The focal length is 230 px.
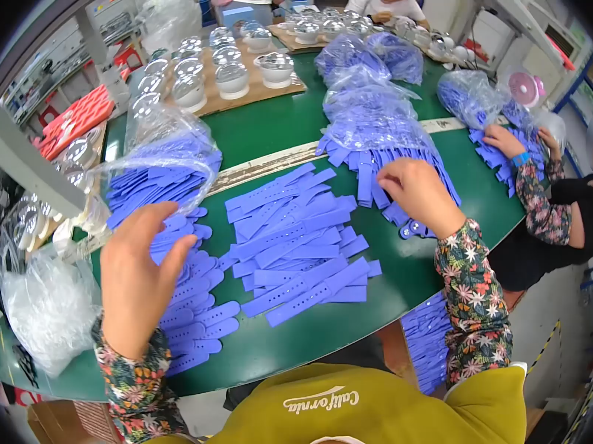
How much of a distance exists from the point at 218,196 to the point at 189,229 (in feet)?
0.257

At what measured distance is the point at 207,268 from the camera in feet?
1.031

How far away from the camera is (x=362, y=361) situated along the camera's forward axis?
0.386 meters

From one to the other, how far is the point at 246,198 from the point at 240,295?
0.152m

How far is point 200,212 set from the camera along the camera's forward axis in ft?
1.146

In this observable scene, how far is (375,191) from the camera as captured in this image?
357mm

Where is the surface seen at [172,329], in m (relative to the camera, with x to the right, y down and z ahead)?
(-0.180, 0.152, 0.266)

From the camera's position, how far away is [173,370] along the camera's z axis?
25.2 cm

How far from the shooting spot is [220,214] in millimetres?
355

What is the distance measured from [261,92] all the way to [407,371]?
2.661ft

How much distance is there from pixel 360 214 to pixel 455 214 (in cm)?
23.1

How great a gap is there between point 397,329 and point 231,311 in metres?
0.430

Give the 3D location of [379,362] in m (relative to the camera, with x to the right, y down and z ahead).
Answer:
(0.180, 0.303, 0.401)

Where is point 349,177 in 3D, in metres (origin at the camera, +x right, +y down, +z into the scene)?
(0.094, -0.080, 0.392)

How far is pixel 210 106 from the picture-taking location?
45.5cm

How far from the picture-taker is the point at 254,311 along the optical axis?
293 mm

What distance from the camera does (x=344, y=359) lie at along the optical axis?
376 millimetres
